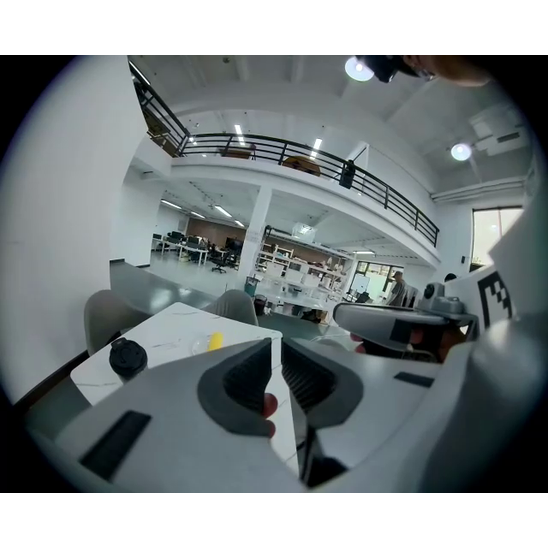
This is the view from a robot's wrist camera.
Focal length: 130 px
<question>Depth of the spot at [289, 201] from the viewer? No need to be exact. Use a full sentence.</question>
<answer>The distance between the lens and the spot at [289, 201] is 10 feet.</answer>
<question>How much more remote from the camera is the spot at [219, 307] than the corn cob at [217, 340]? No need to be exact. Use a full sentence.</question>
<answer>From the viewpoint, the spot at [219, 307] is farther than the corn cob at [217, 340] by approximately 2 feet.</answer>
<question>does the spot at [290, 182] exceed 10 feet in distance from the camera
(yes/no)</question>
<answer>no</answer>
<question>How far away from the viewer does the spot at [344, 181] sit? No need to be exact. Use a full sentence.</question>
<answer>Measured from the camera, the spot at [344, 181] is 7 feet away.</answer>
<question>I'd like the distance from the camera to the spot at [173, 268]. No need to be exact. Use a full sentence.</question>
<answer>From the viewpoint of this photo, the spot at [173, 268] is 13 feet away.</answer>
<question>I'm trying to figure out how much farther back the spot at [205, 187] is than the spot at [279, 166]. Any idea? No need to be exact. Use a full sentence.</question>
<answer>Depth-wise, the spot at [205, 187] exceeds the spot at [279, 166] by 4 feet.</answer>
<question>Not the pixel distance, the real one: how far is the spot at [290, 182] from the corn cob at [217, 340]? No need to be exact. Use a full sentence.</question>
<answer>Taking depth into account, the spot at [290, 182] and the corn cob at [217, 340] are 8 feet apart.</answer>
